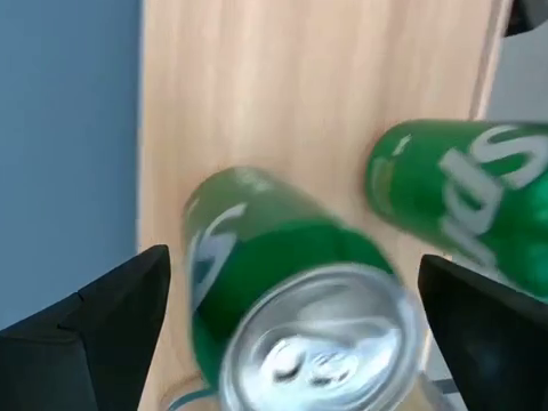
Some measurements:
(1) Distance of the green can seen at (x=295, y=301) from the lens, in centimeters? A rough figure will do. Return JSON.
Solution: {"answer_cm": 10}
